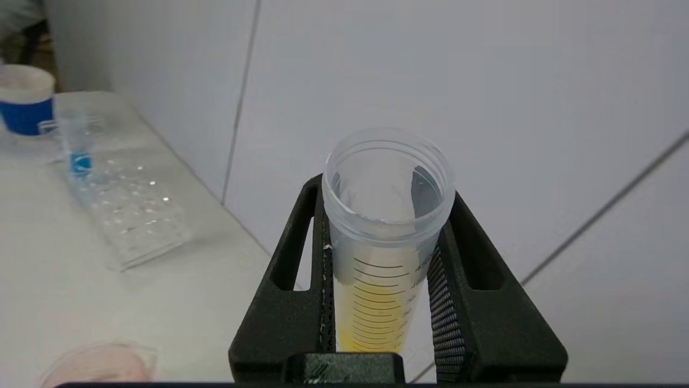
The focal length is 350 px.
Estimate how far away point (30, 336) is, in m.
0.368
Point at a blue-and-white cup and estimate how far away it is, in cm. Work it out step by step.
Location: (27, 82)
Endpoints: (27, 66), (27, 136)
Size in pixels = 136 − 66 = 70 px
Actual size ≈ 11.4 cm
Distance = focal length × actual size ÷ size in pixels = 350 × 11.4 ÷ 70 = 57.0 cm
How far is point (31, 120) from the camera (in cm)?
55.5
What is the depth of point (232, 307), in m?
0.470
